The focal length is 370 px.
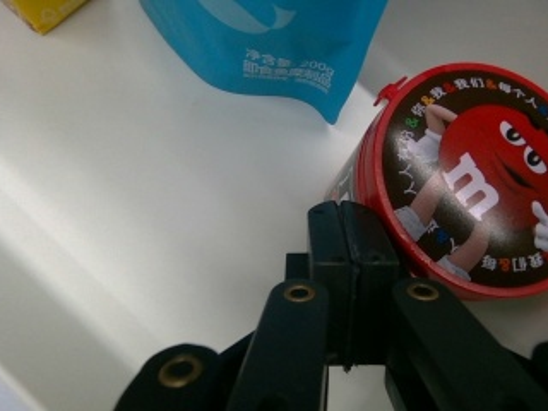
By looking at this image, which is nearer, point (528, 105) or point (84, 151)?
point (528, 105)

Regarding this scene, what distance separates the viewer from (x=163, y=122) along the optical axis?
170 millimetres

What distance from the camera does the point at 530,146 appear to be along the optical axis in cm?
8.4

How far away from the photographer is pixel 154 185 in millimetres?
164

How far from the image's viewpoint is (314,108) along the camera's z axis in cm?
17.5

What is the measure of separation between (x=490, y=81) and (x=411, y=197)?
37 mm

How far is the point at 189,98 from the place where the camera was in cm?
17.3

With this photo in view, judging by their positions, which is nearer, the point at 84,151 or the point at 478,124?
the point at 478,124

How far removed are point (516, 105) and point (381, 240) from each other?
0.161 ft

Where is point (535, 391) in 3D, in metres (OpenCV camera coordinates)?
(0.034, 0.024, 0.045)

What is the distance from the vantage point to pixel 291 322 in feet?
0.206

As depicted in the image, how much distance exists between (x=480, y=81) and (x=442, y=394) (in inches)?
2.94

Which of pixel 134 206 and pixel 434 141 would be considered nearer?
pixel 434 141

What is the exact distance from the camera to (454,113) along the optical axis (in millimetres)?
87

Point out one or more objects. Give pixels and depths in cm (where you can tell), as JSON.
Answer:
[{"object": "yellow carton", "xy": [40, 9]}, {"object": "tray", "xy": [117, 187], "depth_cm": 16.2}, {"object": "candy tub", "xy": [483, 180], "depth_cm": 8.4}, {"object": "blue pouch", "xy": [271, 43], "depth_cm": 13.4}]

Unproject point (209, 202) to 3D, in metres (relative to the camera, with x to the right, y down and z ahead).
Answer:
(-0.027, -0.001, 0.163)

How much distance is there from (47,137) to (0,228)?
41 mm

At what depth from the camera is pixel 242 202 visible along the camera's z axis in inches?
6.46
